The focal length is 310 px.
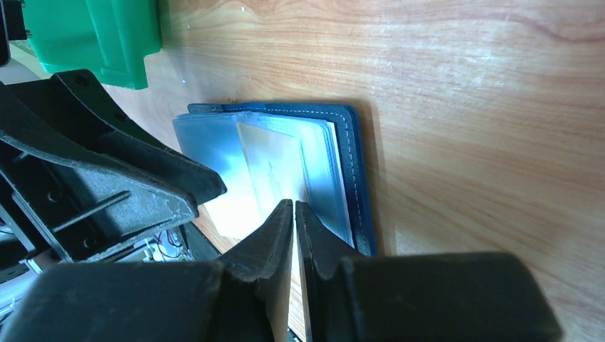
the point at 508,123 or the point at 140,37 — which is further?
the point at 140,37

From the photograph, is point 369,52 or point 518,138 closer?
point 518,138

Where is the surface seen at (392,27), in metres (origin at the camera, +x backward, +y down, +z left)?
(-0.088, -0.041, -0.027)

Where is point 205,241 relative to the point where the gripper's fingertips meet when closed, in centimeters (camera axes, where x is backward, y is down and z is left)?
(-24.7, 7.6, 11.6)

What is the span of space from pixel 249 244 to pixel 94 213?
0.395 ft

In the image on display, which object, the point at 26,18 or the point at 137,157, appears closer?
the point at 137,157

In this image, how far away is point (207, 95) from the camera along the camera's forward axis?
0.689ft

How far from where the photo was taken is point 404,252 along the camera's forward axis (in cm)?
12.0

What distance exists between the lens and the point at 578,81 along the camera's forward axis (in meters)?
0.061

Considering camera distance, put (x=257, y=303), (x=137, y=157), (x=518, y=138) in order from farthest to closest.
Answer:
(x=137, y=157), (x=518, y=138), (x=257, y=303)

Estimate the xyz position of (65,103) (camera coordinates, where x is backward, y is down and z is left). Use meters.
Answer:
(-0.170, -0.037, 0.132)

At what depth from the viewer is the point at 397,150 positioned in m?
0.104

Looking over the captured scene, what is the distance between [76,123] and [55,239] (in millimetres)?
63

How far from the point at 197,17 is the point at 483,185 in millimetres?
171

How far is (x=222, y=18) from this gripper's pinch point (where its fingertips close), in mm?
101

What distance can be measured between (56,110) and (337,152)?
157mm

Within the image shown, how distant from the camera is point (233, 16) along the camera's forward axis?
148 millimetres

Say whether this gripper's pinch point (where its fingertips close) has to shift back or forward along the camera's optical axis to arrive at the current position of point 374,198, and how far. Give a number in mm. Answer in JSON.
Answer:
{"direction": "back", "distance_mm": 28}

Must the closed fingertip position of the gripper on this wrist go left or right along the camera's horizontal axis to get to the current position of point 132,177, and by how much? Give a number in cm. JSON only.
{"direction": "left", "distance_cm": 7.3}

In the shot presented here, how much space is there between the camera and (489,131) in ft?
0.257

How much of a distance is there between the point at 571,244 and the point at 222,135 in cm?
16.8

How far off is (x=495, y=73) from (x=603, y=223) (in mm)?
41

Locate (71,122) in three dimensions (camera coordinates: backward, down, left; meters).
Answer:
(-0.168, -0.026, 0.126)

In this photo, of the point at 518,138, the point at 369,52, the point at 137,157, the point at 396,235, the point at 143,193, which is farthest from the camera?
the point at 137,157

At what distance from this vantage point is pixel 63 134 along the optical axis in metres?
0.161

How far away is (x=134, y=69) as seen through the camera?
0.681 feet

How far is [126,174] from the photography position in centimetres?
14.4
